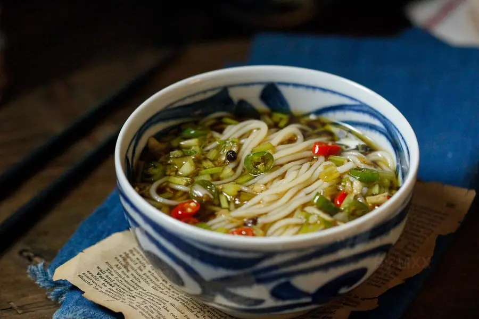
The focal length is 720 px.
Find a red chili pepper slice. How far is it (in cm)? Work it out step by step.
Pixel: (185, 210)
Edge pixels: (171, 215), (199, 204)
Apparent span = √((199 − 171)² + (215 − 204)²) = 30 px
Physical span ≈ 1.7 cm
Distance = focal length × physical span / apparent span = 720 × 1.7 / 30 = 40.8 cm
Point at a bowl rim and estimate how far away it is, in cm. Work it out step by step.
Pixel: (265, 241)
Edge pixels: (116, 169), (414, 182)
Apparent span = √((414 − 116)² + (182 − 169)²) = 298 px
Physical span ≈ 14.2 cm
Distance = focal length × physical span / apparent span = 720 × 14.2 / 298 = 34.3 cm
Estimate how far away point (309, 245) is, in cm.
33.6
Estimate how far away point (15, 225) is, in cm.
47.8
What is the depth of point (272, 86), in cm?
47.4
